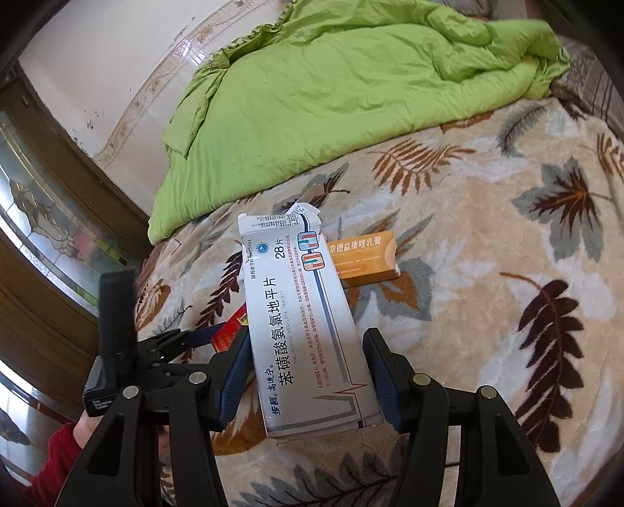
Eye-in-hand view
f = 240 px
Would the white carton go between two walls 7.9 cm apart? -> Yes.
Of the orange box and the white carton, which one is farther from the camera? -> The orange box.
